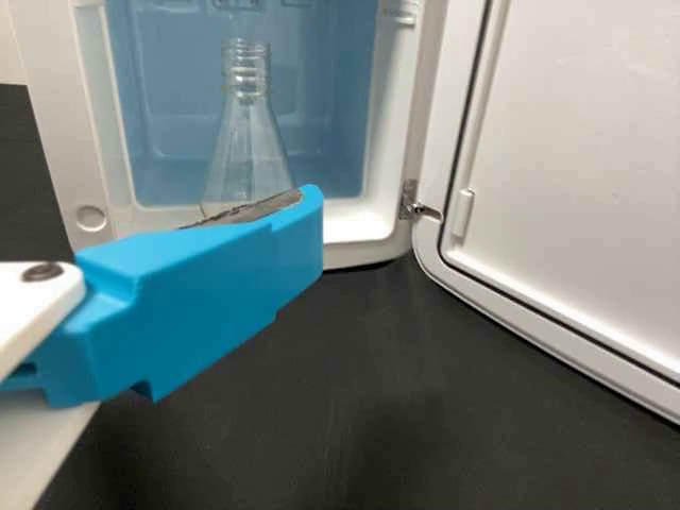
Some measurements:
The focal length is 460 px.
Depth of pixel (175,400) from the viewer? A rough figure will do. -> approximately 24 cm
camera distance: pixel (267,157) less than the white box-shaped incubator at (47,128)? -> no
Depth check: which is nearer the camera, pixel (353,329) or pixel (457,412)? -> pixel (457,412)
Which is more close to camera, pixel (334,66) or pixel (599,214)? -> pixel (599,214)
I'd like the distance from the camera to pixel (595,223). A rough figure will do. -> approximately 26 cm
